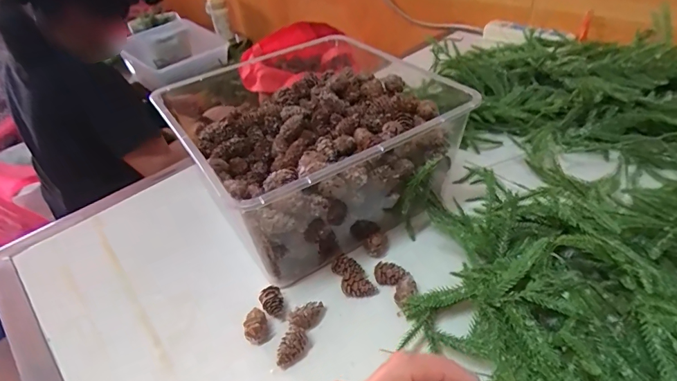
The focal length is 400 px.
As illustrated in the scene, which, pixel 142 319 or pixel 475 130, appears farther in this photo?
pixel 475 130

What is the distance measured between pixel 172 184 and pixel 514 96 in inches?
21.42

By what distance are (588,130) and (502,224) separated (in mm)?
267

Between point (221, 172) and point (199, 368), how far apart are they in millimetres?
208

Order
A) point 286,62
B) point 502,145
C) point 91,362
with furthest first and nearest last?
point 286,62
point 502,145
point 91,362

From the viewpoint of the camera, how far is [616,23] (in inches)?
33.17

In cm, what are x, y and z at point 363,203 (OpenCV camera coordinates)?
(2.7, 1.4, 42.7)

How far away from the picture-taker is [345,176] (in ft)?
1.32

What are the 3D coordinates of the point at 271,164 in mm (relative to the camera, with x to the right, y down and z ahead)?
(-81, -31, 488)

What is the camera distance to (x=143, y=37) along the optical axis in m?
1.41

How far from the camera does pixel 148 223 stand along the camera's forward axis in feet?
1.94

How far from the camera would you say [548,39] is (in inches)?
29.91

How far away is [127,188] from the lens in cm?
62.0

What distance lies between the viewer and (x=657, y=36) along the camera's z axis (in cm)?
65.7

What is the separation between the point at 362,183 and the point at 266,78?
0.89 meters

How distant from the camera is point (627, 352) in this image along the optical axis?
1.087 ft

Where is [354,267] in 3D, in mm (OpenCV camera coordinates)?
(17, 82, 432)

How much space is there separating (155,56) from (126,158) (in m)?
0.83

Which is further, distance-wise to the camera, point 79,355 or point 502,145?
point 502,145

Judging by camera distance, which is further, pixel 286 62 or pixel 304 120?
pixel 286 62

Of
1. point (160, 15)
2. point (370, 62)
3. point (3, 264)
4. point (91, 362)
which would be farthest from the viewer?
point (160, 15)

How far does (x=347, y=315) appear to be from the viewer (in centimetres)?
41.2

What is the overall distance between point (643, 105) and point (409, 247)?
1.373ft
